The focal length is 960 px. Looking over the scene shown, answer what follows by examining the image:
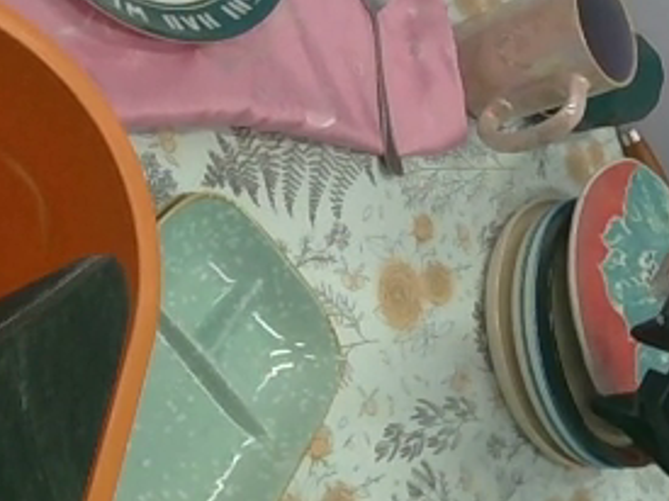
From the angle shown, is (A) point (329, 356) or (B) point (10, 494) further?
(A) point (329, 356)

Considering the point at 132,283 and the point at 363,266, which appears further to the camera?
the point at 363,266

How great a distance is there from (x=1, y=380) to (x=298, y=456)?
38.1cm

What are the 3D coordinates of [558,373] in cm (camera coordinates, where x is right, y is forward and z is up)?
(15.6, 66.3, -8.5)

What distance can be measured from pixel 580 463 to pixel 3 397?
0.643m

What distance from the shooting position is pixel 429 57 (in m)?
0.663

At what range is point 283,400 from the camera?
497mm

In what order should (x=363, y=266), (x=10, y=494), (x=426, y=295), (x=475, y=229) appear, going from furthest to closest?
1. (x=475, y=229)
2. (x=426, y=295)
3. (x=363, y=266)
4. (x=10, y=494)

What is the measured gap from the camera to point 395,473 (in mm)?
589

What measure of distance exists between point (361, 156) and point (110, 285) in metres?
0.476

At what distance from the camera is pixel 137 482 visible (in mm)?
431

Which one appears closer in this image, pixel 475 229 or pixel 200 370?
pixel 200 370

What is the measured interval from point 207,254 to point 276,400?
3.23 inches

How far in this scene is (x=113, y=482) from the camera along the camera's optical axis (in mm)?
264

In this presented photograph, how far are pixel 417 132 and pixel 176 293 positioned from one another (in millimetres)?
249

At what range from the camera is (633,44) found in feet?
2.227

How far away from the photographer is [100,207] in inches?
11.36

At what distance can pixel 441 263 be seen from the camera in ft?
2.157

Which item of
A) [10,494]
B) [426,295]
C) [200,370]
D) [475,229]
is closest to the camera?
[10,494]

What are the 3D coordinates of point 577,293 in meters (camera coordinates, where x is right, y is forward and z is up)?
(0.167, 0.648, -0.029)

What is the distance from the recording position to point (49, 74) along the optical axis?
0.895 ft

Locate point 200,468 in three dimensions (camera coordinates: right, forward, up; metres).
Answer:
(-0.061, 0.456, -0.099)

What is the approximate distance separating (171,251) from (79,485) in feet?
1.078
